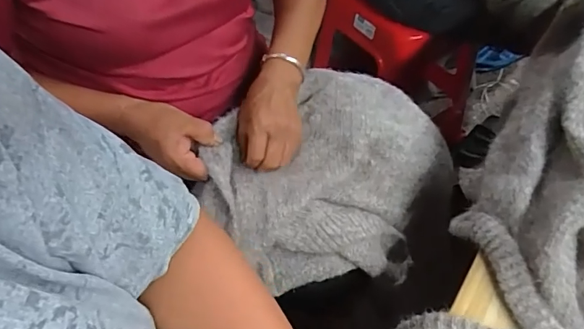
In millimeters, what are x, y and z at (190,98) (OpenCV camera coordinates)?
(-127, -83, 568)

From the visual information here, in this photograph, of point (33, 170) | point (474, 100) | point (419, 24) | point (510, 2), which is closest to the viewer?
point (33, 170)

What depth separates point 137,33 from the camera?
0.456 m

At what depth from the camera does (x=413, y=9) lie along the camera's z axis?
98.3cm

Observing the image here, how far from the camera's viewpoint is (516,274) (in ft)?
1.322

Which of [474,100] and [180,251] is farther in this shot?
[474,100]

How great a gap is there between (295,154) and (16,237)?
382 millimetres

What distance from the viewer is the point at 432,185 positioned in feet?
1.960

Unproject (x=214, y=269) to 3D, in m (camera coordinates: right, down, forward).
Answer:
(-0.054, 0.074, 0.314)

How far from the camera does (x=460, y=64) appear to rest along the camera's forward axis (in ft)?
4.855

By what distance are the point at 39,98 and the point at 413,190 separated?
0.466 metres

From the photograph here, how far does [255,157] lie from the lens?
1.744 feet

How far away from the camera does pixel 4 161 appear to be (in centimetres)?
20.2

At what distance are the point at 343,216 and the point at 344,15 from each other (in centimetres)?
73.1

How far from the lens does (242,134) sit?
565 millimetres

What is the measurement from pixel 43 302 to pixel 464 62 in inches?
58.77

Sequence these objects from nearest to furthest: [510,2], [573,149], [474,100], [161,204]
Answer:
1. [161,204]
2. [573,149]
3. [510,2]
4. [474,100]

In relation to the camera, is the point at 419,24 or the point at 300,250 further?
the point at 419,24

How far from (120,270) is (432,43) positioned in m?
0.944

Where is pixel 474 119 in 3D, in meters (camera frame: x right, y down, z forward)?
(0.625, -0.155, 1.504)

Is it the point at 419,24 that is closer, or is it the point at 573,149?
the point at 573,149

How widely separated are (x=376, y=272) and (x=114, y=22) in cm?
39.5

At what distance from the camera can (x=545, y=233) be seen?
1.290ft
